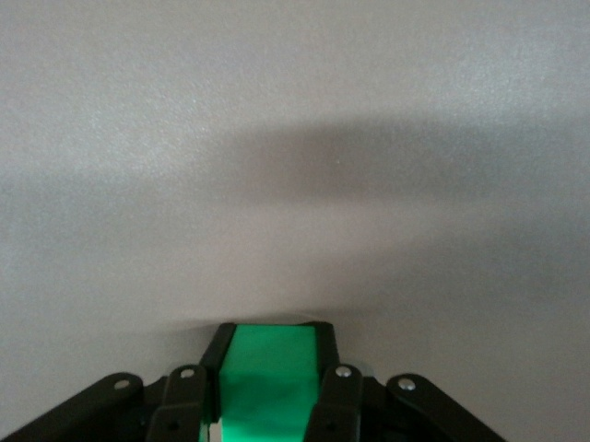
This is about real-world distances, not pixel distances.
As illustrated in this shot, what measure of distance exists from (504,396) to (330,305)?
0.089 metres

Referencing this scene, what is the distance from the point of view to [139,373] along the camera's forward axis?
15.7 cm

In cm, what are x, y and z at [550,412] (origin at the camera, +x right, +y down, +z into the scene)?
(11.2, 8.4, 15.8)

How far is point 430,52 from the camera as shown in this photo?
137 mm

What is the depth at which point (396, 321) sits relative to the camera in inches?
6.01

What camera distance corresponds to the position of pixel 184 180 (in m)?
0.145

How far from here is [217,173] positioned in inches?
5.69

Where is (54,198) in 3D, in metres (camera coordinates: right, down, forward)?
(-0.101, -0.011, 0.146)

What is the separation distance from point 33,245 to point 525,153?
0.206m

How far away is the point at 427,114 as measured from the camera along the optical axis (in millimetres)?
140

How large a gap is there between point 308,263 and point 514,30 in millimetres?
121

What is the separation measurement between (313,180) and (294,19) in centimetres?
6.2

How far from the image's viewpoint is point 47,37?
0.138 m

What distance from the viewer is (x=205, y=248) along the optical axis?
149 mm

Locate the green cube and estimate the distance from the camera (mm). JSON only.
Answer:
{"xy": [273, 372], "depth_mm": 122}
